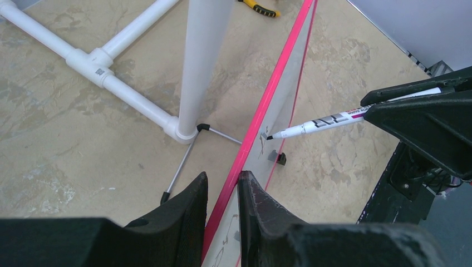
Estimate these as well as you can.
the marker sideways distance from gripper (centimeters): 8.8 to the right
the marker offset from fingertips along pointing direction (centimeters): 4.9
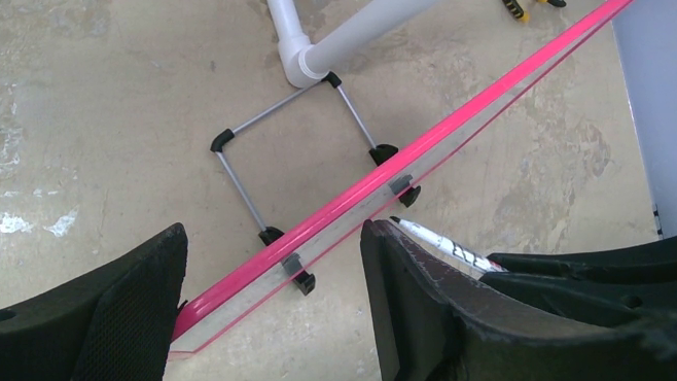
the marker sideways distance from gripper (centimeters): 9.8 to the right
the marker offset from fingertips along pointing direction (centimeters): 6.8
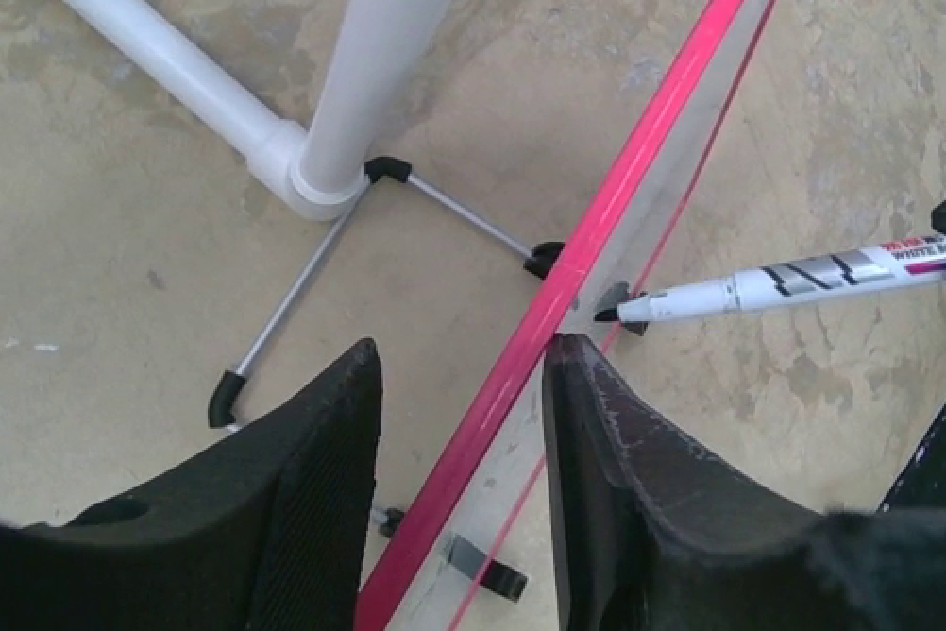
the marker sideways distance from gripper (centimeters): 9.3 to the right
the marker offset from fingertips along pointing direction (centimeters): 2.8
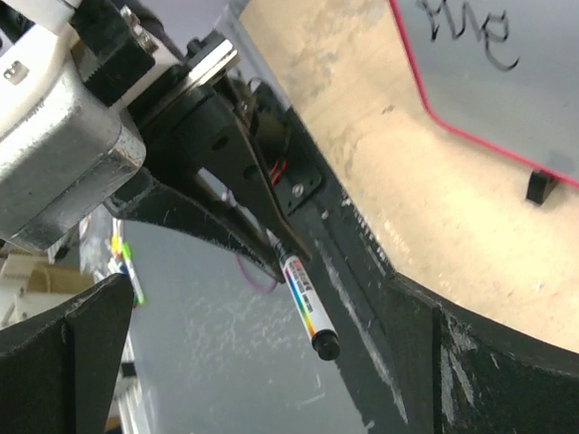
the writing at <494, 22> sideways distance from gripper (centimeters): 13.9 to the right
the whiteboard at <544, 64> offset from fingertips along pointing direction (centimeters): 16.1
